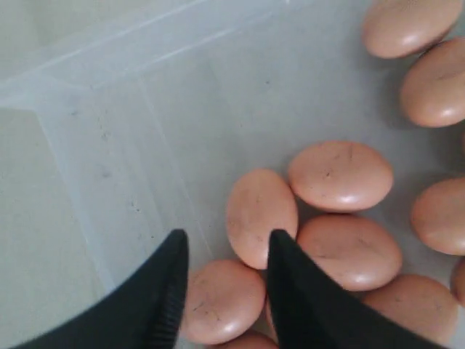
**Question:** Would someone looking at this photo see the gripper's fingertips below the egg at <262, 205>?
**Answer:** yes

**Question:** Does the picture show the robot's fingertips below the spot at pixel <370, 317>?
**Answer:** no

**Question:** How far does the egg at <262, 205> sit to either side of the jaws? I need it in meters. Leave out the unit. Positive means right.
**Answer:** 0.018

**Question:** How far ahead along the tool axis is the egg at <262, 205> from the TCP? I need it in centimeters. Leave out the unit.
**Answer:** 7.3

